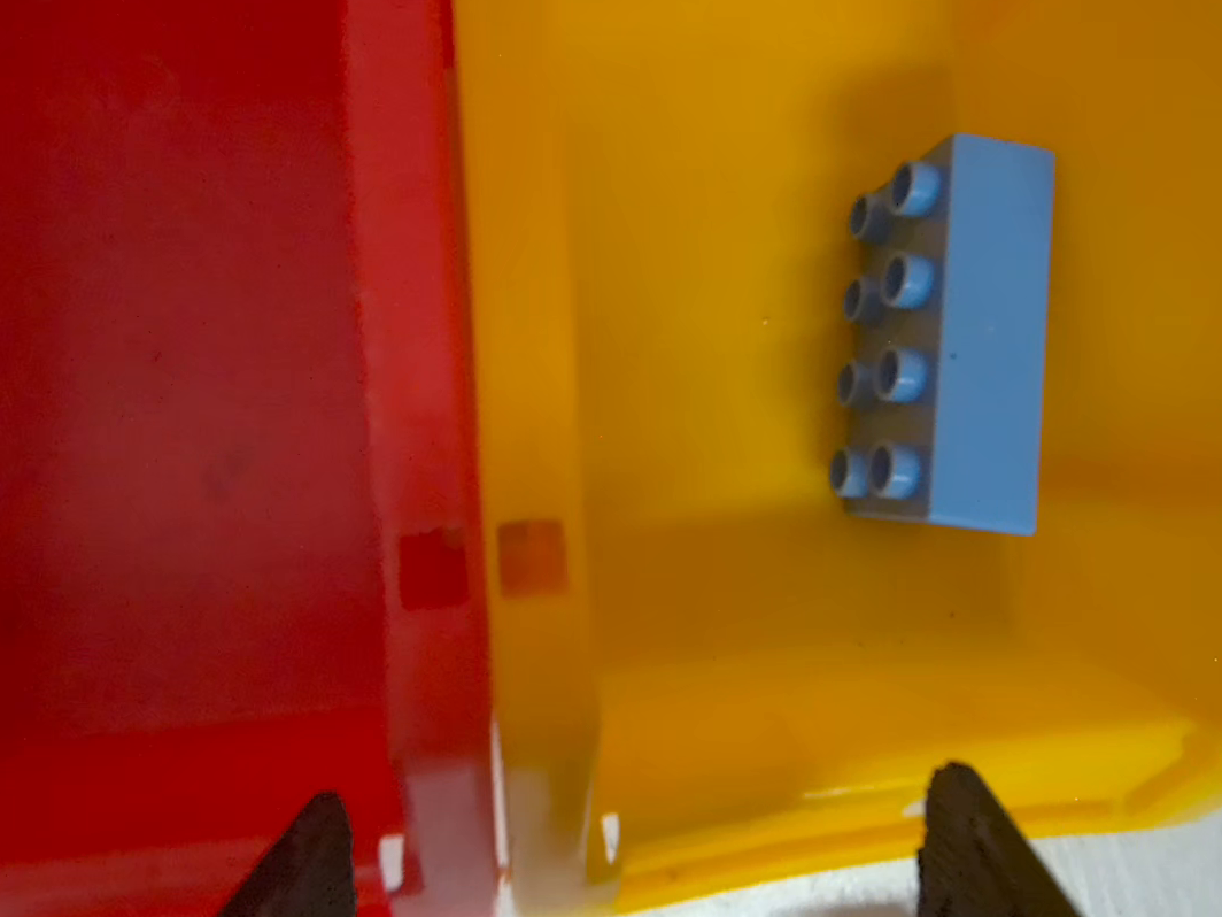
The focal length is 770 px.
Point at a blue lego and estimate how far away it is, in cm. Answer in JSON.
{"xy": [945, 299], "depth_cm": 13.5}
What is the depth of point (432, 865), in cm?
9.3
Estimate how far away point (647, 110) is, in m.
0.16
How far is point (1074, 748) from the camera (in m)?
0.12
